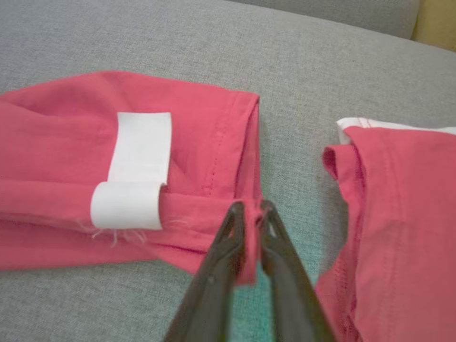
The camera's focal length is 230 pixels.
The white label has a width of 2.8 cm.
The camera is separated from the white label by 10.8 cm.
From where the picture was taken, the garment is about 11.5 cm away.
